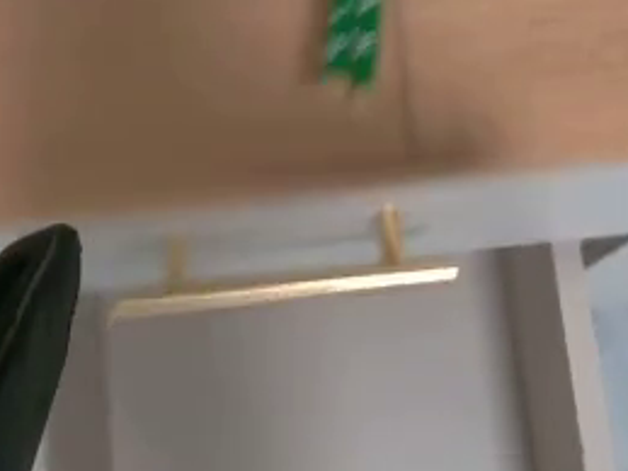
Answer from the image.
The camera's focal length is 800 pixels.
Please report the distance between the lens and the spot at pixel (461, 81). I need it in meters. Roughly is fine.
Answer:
0.21 meters
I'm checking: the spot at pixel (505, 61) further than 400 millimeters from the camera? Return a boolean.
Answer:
false
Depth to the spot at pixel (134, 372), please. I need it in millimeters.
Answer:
608 millimeters
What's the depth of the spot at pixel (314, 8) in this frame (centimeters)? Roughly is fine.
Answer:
21 centimeters
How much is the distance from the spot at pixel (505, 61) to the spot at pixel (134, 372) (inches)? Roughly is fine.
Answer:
18 inches
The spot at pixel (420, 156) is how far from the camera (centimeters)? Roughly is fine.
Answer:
21 centimeters
